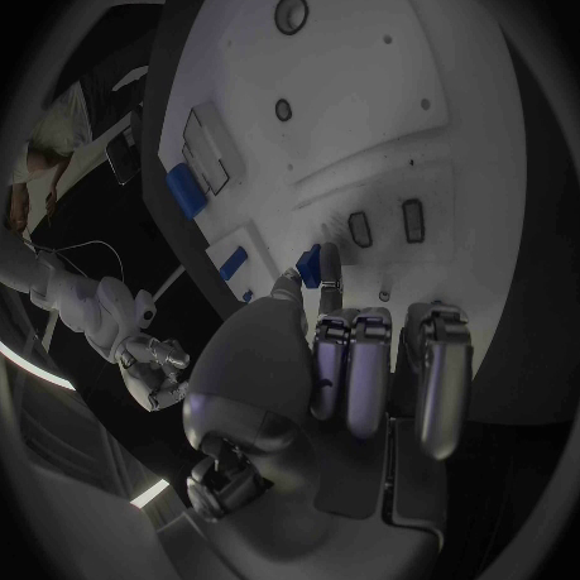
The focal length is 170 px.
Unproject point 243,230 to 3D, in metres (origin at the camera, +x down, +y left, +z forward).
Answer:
(-0.051, 0.051, 0.178)

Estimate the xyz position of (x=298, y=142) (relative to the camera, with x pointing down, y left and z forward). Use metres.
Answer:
(-0.077, -0.005, 0.096)

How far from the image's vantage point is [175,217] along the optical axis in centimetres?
33.1

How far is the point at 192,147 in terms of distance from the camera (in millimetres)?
135

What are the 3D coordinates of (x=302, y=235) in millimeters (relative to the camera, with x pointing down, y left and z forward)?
(-37, -10, 142)

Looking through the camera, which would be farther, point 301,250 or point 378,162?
point 301,250

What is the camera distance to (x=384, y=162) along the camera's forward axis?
81 mm

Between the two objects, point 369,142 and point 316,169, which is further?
point 316,169

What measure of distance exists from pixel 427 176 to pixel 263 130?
108 mm

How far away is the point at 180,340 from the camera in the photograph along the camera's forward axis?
0.82 metres

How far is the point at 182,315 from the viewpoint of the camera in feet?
2.83

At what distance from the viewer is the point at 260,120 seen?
0.327ft

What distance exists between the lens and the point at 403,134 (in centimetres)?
6.1

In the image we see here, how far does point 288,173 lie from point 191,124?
10.3 centimetres

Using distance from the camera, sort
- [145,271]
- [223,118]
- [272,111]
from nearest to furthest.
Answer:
[272,111] < [223,118] < [145,271]

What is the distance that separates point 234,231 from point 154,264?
926 millimetres

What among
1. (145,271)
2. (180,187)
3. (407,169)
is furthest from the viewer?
(145,271)

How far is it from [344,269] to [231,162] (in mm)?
126

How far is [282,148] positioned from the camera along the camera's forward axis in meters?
0.10

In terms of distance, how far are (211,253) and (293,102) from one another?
0.727ft

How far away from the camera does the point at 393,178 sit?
0.08 meters

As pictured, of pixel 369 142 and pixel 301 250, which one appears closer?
pixel 369 142

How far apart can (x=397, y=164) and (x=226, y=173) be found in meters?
0.13
